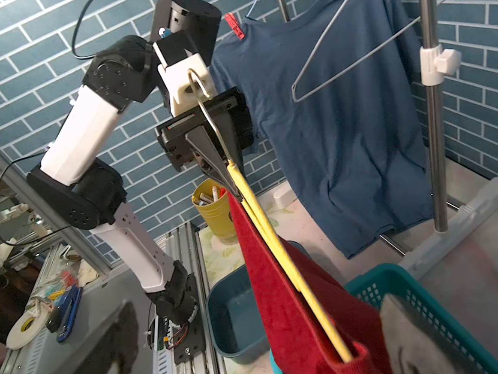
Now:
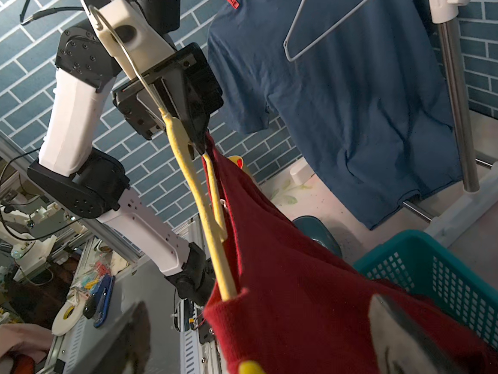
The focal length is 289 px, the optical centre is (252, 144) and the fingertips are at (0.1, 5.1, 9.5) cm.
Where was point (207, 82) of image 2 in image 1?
[243, 123]
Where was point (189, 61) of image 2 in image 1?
[231, 103]
